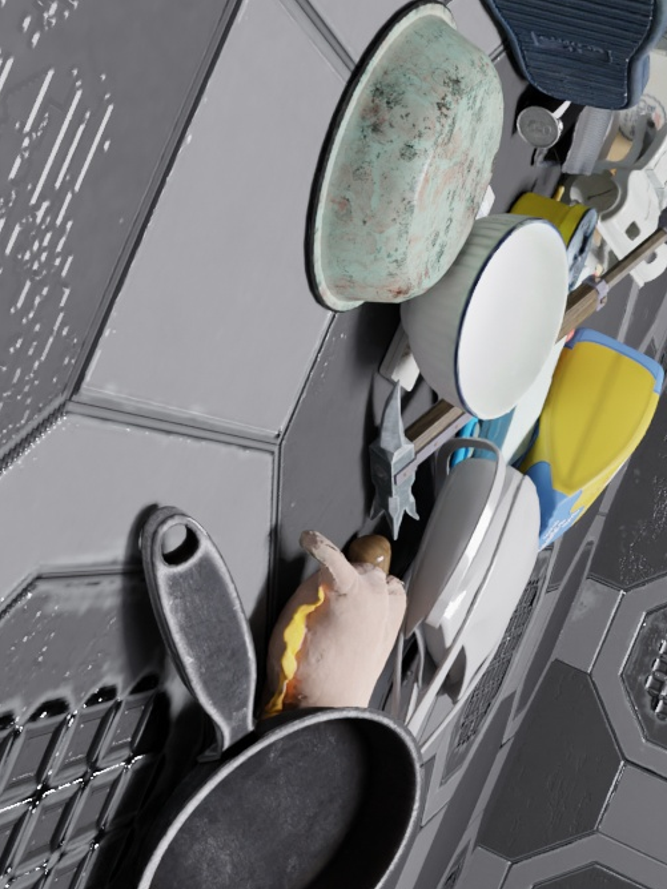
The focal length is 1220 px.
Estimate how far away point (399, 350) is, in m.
0.741
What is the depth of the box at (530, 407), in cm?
99.9
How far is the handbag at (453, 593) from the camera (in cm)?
89.5
